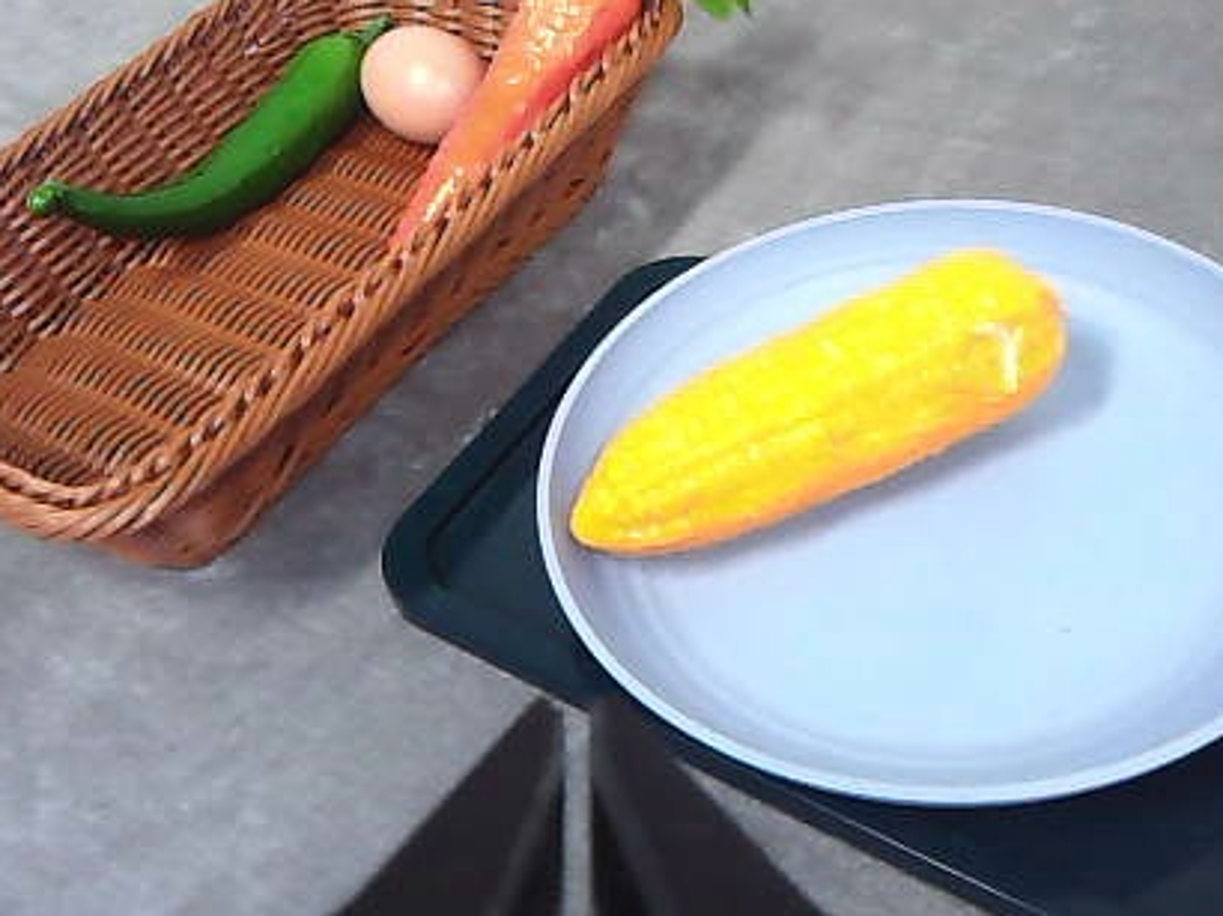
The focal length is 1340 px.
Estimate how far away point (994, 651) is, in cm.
32.0
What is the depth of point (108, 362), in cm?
46.9
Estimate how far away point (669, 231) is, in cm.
47.6
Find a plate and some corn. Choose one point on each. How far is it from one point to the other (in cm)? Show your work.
Plate: at (1099, 580), depth ≈ 32.8 cm
Corn: at (830, 404), depth ≈ 33.3 cm
Gap in the image plane ≈ 7.7 cm
Depth gap = 33.3 − 32.8 = 0.5 cm
Distance = √(gap in the image plane² + depth gap²) = √(7.7² + 0.5²) = 7.7 cm
